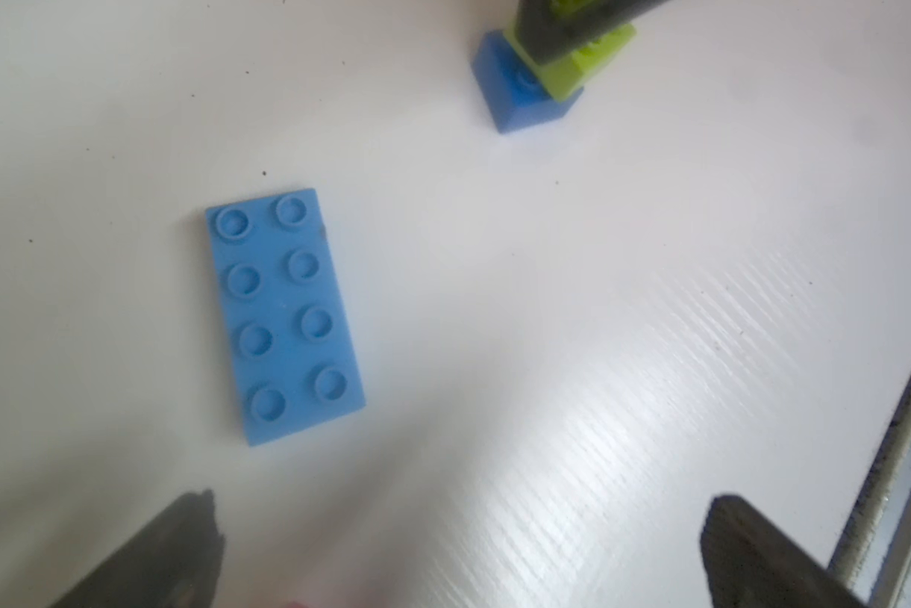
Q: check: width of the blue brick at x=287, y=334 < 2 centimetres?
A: Nope.
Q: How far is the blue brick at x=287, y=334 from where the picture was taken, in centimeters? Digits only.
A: 13.8
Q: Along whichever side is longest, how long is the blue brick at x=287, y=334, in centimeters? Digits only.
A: 6.2
